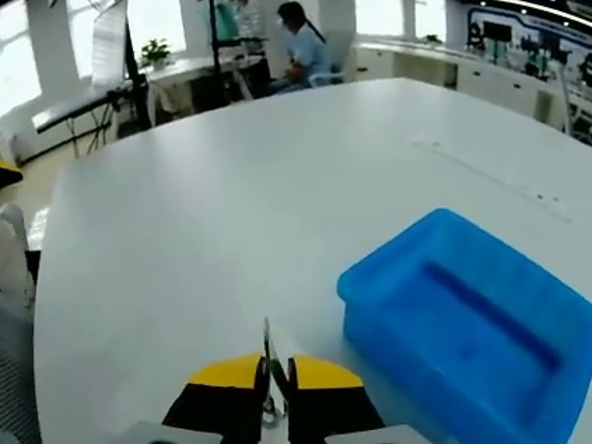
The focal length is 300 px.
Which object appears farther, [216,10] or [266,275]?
[216,10]

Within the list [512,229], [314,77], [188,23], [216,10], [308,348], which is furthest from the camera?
[188,23]

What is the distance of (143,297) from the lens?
0.222 meters

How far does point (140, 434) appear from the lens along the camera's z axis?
1.88 inches

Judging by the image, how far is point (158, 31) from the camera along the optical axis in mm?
3282

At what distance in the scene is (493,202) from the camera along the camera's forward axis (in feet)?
1.028

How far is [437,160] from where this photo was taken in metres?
0.407

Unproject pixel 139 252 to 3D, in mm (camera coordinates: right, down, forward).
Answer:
(-157, 32, 268)

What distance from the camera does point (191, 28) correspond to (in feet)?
11.530

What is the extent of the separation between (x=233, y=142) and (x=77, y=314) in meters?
0.377

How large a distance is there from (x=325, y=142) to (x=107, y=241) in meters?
0.354

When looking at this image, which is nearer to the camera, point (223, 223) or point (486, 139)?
point (223, 223)

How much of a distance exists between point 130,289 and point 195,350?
0.092m

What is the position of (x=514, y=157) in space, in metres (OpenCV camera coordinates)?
(0.397, -0.110, 0.420)

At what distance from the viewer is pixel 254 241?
27.7 centimetres

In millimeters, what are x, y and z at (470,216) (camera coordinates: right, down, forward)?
(198, -4, 293)

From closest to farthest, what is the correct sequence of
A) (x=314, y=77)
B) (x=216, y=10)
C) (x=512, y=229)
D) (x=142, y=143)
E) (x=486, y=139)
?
(x=512, y=229), (x=486, y=139), (x=142, y=143), (x=216, y=10), (x=314, y=77)

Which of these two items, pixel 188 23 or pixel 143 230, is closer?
pixel 143 230

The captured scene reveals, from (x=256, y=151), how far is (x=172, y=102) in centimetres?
276.2

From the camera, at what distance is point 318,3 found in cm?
291.1

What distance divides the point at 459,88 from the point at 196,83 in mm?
2394

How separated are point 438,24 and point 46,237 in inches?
281.59

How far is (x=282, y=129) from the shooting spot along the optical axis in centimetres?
52.9
